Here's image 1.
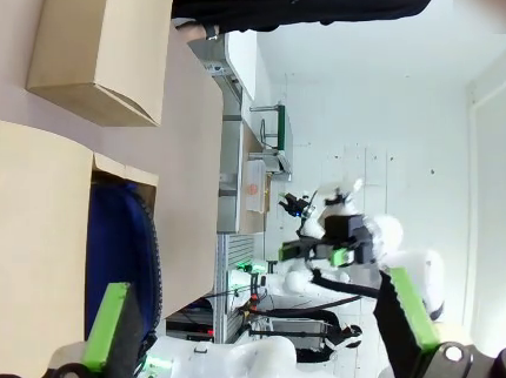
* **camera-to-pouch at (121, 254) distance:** 0.5 m
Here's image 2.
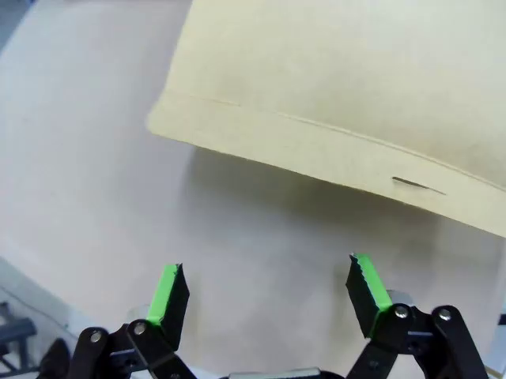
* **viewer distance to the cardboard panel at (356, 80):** 0.1 m
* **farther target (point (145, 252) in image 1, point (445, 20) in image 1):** Point (445, 20) in image 1
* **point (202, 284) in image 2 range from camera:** 0.2 m
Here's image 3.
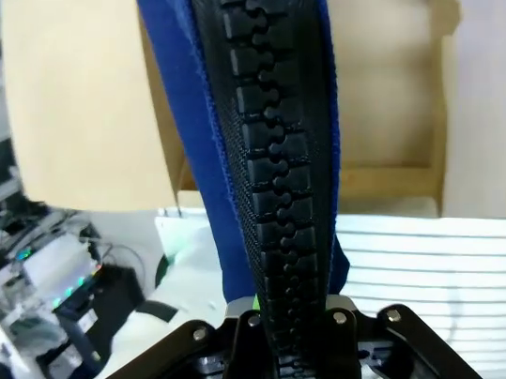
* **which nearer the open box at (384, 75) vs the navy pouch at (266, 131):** The navy pouch
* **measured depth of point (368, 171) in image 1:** 3.4 m
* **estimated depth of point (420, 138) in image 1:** 3.4 m
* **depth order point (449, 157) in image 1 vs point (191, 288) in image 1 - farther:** Point (449, 157) in image 1
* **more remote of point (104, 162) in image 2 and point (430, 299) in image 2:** Point (104, 162) in image 2
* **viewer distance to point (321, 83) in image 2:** 0.1 m
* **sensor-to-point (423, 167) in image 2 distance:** 0.1 m
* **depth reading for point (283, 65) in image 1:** 3.5 m
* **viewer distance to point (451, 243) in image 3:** 0.4 m
